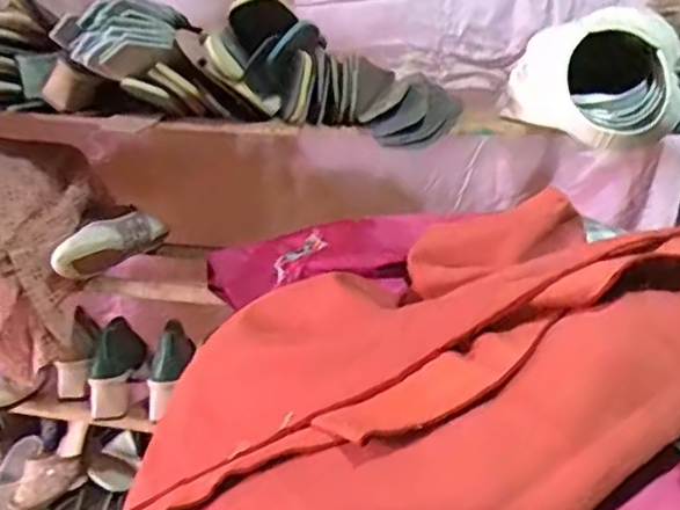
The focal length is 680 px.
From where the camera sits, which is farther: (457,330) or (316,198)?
(316,198)

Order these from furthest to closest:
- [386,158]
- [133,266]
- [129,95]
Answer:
[386,158]
[133,266]
[129,95]

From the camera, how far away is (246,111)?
0.877 metres

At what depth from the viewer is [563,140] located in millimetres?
1209

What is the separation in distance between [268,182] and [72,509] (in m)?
0.685

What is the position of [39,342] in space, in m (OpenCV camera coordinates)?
(-0.422, 0.123, 0.959)

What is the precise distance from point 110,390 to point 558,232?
27.53 inches

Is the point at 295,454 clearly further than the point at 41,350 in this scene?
No

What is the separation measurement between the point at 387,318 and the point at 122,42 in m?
0.479

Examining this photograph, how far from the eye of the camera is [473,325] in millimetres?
508

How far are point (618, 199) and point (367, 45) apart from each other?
0.523 metres

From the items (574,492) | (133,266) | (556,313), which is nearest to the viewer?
(574,492)

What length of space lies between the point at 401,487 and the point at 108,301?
3.137 ft

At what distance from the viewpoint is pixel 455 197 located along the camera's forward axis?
1.283 m

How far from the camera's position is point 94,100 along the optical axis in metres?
0.897

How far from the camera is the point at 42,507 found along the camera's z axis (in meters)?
1.062

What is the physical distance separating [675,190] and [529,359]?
2.785ft

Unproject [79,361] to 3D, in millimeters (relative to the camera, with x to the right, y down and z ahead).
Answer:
(-392, 160, 1026)

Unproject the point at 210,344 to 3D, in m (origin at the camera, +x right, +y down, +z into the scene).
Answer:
(-0.137, 0.095, 0.718)

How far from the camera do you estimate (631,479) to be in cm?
46.1

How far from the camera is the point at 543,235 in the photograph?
22.96 inches

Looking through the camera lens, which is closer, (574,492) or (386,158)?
(574,492)

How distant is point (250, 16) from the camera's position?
0.757 meters
